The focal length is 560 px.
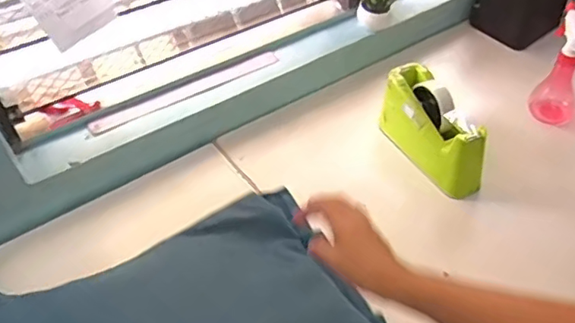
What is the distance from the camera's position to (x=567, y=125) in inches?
35.31

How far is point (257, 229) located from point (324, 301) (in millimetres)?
143

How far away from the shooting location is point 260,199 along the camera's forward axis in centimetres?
79.0

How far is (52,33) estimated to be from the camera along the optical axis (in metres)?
0.640

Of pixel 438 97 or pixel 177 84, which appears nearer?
pixel 438 97

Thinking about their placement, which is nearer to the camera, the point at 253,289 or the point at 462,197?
the point at 253,289

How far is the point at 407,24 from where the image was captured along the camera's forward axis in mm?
1092

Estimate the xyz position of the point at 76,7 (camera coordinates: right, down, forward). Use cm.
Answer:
(-22.1, -16.3, 62.7)

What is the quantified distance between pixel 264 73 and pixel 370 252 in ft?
1.591

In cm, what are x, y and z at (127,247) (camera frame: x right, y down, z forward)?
(-23.3, 12.8, 86.1)

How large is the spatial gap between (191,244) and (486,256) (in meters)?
0.408

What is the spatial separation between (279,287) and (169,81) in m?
0.397

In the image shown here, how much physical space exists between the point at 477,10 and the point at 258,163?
1.888 feet

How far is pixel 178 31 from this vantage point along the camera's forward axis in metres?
0.946

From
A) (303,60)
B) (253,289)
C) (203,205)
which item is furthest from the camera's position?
(303,60)

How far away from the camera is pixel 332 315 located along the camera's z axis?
2.088 ft

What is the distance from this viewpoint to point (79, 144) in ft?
2.629

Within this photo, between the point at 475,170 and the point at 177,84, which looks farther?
the point at 177,84

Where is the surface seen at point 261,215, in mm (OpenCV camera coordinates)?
(-33, 73, 761)

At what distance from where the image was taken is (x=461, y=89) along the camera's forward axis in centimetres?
97.9

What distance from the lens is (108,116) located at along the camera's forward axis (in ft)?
2.770

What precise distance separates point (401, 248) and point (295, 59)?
13.91 inches

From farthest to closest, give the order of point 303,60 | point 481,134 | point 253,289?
point 303,60 → point 481,134 → point 253,289
